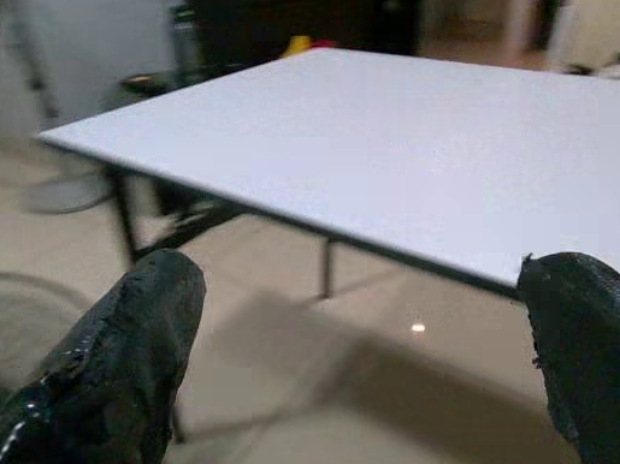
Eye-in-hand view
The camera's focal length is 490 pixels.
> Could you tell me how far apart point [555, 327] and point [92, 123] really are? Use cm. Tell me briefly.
About 72.4 centimetres.
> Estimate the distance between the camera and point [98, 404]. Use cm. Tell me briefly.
Roughly 6.4 centimetres from the viewpoint.
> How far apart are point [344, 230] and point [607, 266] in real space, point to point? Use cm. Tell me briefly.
Close to 33.3 centimetres.
